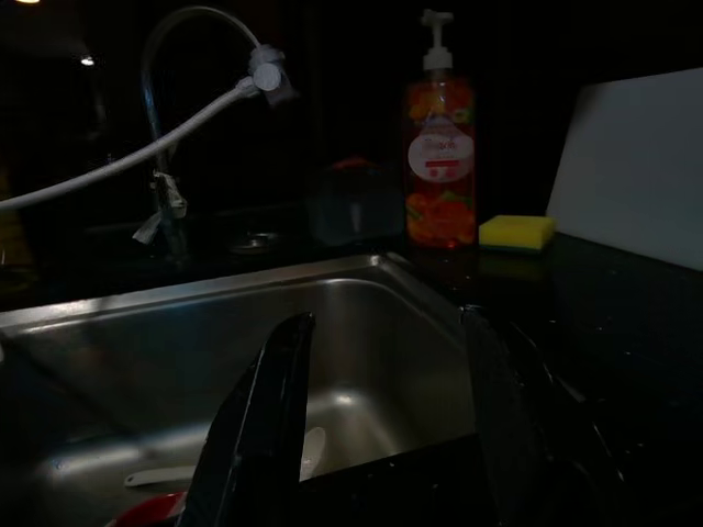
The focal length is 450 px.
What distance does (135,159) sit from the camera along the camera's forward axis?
19.50 inches

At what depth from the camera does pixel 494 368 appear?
8.7 cm

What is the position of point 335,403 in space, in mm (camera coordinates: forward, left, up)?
(639, 23, -213)

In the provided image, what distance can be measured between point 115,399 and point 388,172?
1.555ft

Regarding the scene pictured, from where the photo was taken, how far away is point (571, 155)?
607mm

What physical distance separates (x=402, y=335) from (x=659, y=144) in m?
0.37

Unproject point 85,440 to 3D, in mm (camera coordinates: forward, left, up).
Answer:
(569, 342, -239)

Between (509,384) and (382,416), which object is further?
(382,416)

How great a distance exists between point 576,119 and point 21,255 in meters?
0.74

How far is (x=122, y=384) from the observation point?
571 mm

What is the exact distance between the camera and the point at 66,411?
553 millimetres

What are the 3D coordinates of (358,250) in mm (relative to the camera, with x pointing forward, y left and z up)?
(647, -10, 6)

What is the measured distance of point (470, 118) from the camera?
54.7 centimetres

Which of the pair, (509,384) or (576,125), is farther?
(576,125)

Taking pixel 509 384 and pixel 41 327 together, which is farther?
pixel 41 327

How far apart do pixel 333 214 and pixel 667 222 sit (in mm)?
405

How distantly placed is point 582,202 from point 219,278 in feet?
1.61

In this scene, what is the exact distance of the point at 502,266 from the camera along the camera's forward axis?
51.1cm

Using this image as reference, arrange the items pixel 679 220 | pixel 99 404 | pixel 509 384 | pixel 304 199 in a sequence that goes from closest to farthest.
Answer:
pixel 509 384
pixel 679 220
pixel 99 404
pixel 304 199

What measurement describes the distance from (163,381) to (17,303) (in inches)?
7.70

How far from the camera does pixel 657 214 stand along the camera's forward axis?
19.78 inches

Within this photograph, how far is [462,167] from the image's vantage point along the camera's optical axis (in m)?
0.56

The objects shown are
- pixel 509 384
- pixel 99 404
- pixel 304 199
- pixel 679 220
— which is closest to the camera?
pixel 509 384
